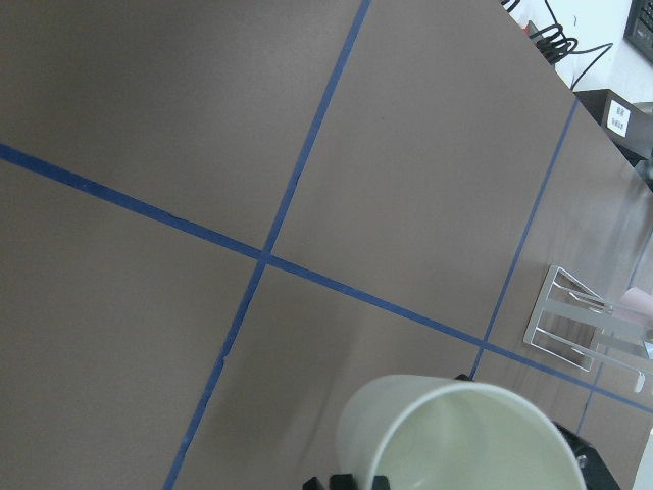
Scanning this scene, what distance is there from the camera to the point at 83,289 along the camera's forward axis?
370 millimetres

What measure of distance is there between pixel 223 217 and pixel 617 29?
94.3 cm

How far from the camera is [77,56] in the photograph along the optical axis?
34.1cm

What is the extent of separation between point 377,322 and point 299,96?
0.268m

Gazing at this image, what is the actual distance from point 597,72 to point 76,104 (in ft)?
3.116

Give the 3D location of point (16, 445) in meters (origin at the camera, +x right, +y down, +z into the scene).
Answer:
(-0.238, 0.151, 0.361)

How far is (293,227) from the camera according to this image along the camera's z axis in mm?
470

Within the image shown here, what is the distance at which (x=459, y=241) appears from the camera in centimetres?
61.8

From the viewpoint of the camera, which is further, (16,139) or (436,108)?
(436,108)

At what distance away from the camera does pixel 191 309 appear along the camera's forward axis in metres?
0.423

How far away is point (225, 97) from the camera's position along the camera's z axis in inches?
16.09

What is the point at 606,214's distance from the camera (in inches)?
32.84

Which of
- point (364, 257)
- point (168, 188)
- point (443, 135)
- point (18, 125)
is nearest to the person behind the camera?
point (18, 125)

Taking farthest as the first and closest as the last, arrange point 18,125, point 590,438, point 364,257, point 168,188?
point 590,438
point 364,257
point 168,188
point 18,125

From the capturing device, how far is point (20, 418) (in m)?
0.359

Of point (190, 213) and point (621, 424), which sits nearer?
point (190, 213)

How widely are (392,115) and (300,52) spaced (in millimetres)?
128

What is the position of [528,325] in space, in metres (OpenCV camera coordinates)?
(0.316, 0.122, 0.747)

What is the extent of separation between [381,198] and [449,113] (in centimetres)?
14.1

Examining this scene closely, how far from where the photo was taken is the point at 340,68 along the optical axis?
470 mm

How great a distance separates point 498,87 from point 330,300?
1.163ft

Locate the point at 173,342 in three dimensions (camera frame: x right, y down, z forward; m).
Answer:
(-0.135, 0.084, 0.420)
